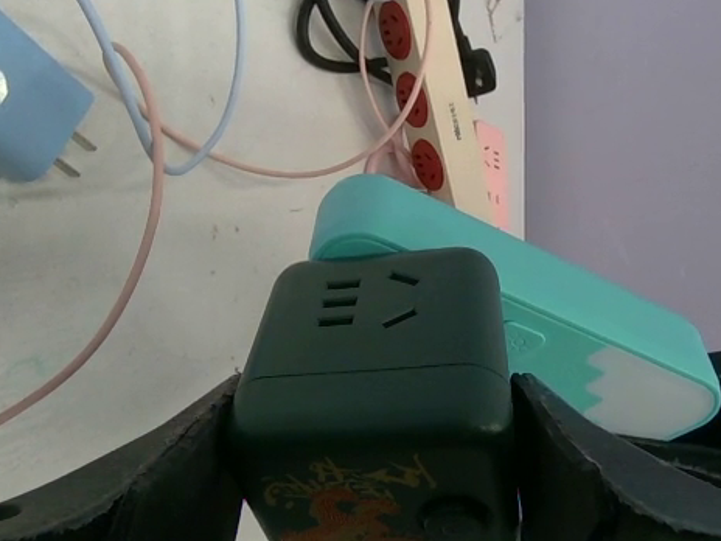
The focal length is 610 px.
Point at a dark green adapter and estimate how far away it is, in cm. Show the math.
Pixel: (372, 431)
Endpoints: (233, 426), (512, 409)
Size in the image = √((512 - 233)² + (426 - 409)²) = 280 px
Real size ≈ 5.2 cm
Distance from the camera = focal length × real size / size in the image = 610 × 5.2 / 280 = 11.3 cm
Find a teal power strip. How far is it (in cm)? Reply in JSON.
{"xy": [614, 353], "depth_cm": 17.0}
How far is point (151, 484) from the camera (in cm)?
8.5
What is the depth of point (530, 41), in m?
0.718
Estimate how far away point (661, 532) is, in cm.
6.1
